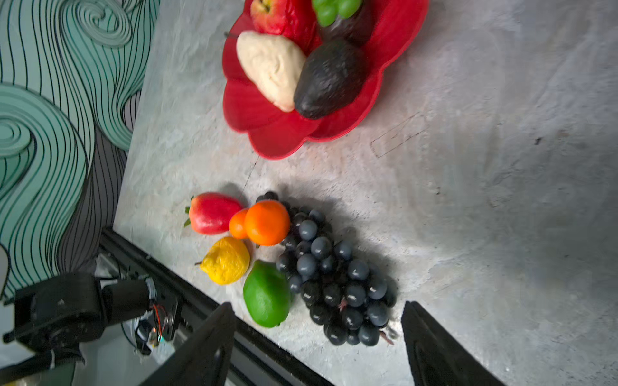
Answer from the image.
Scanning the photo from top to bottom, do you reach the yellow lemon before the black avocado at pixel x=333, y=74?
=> No.
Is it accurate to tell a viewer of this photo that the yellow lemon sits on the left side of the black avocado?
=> Yes.
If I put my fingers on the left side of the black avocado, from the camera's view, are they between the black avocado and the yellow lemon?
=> Yes.
